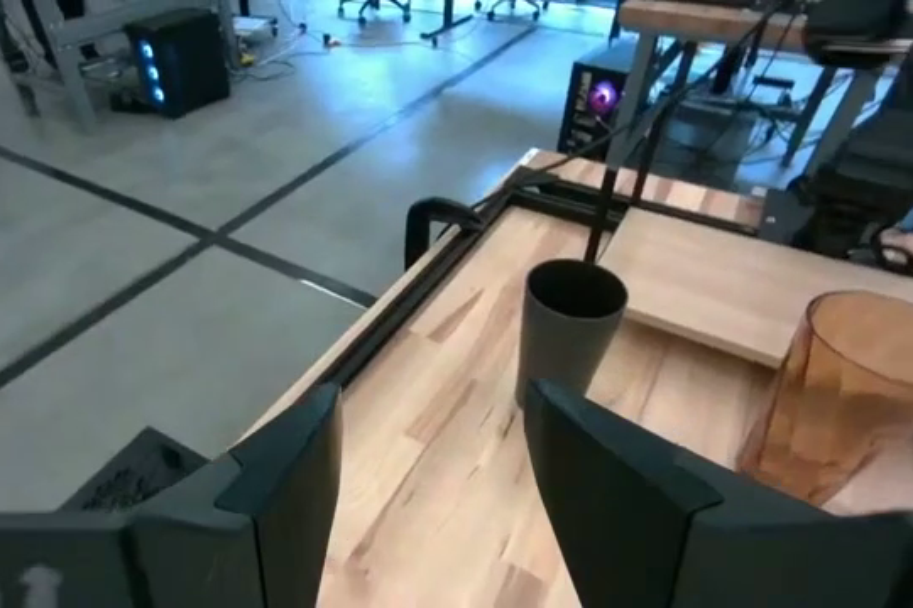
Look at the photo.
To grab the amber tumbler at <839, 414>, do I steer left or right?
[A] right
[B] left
[A] right
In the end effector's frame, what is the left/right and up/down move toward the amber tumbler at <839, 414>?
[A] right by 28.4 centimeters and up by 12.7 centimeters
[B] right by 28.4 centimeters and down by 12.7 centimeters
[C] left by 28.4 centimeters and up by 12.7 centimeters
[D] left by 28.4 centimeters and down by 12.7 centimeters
[B] right by 28.4 centimeters and down by 12.7 centimeters
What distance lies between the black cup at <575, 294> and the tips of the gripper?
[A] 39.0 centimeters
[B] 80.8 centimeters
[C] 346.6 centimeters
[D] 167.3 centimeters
[A] 39.0 centimeters
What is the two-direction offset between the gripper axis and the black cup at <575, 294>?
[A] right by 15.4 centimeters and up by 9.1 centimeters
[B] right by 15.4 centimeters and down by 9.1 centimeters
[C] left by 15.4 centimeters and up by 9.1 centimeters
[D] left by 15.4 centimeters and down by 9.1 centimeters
[B] right by 15.4 centimeters and down by 9.1 centimeters
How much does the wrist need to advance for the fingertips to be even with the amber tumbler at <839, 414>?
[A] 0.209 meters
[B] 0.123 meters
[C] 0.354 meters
[A] 0.209 meters
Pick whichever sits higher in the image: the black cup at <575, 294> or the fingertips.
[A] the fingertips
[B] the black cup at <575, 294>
[B] the black cup at <575, 294>
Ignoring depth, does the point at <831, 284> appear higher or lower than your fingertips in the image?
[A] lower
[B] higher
[B] higher
